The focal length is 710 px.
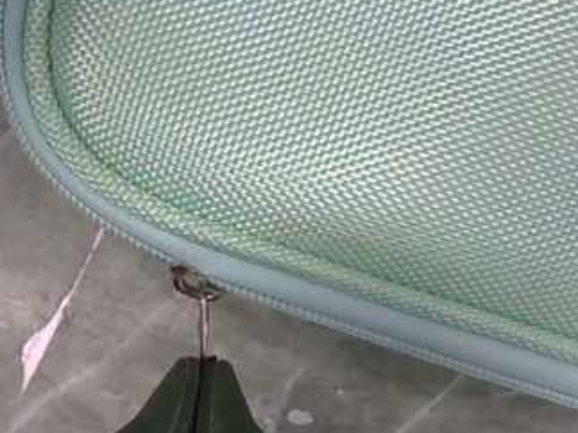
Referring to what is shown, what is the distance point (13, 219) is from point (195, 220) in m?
0.11

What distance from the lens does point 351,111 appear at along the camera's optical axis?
0.13m

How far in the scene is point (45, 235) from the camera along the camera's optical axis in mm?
216

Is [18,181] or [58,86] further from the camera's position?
[18,181]

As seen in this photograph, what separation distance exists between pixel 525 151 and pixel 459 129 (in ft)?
0.04

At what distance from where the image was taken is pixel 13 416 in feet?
0.71

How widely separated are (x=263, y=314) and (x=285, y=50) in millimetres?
113

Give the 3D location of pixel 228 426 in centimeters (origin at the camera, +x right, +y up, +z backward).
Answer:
(-0.9, -3.1, -10.1)

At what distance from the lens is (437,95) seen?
13.3cm

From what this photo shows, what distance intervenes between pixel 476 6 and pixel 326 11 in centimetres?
2.7

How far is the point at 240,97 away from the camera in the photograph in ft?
0.42

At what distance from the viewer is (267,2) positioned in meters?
0.13

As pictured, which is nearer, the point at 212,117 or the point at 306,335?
the point at 212,117

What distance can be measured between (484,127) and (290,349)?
11.4cm

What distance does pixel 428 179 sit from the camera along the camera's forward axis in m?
0.13

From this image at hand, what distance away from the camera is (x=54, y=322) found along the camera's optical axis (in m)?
0.22

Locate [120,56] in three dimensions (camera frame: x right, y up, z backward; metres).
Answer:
(-0.030, 0.028, -0.125)

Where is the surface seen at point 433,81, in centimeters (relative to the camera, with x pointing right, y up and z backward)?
(2.6, 2.4, -13.3)

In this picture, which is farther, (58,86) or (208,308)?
(208,308)

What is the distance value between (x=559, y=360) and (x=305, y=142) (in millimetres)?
64

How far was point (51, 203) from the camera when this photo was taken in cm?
21.6
